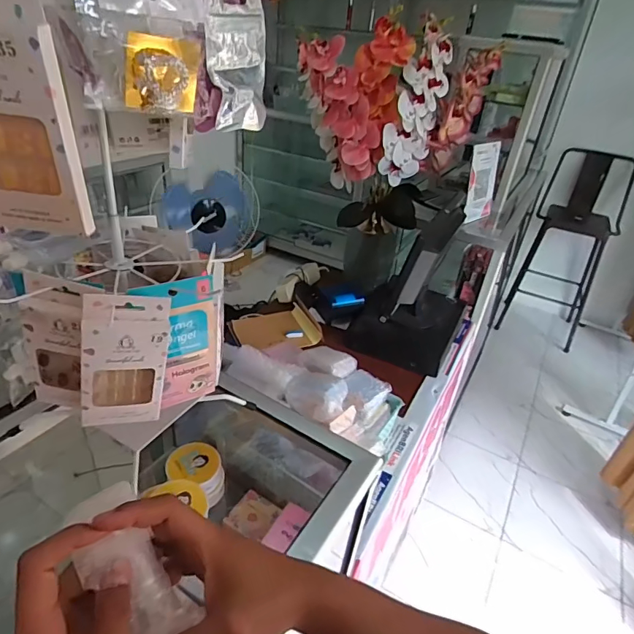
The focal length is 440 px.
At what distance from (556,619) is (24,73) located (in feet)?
6.15

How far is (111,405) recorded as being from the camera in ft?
1.36

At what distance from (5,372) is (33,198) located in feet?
0.88

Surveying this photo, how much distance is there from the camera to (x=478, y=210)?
1231mm

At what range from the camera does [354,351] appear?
3.689 feet

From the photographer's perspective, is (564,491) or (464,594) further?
(564,491)

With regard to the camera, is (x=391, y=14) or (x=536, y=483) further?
(x=536, y=483)

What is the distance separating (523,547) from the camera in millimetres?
1570

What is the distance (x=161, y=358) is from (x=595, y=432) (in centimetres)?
224.3

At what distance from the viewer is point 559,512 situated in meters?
1.68

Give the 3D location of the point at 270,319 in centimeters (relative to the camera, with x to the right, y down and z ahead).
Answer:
(-12.0, 0.7, 115.2)

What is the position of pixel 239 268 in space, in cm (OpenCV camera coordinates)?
(-50.0, -31.2, 285.9)

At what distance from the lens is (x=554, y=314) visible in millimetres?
2628

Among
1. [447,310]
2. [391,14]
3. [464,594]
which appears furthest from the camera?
[464,594]

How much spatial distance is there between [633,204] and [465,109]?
1706mm

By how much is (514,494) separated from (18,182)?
74.31 inches

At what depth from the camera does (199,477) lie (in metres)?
0.69

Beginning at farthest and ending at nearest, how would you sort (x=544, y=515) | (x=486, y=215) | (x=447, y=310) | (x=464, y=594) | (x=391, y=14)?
(x=544, y=515) → (x=464, y=594) → (x=486, y=215) → (x=447, y=310) → (x=391, y=14)

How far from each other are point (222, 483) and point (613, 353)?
2.48m

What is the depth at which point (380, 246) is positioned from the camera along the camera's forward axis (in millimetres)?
1256

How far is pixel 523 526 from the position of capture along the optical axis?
162.0 cm

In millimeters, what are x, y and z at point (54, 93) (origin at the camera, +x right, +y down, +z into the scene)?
(-145, -124, 246)

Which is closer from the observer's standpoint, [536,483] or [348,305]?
[348,305]
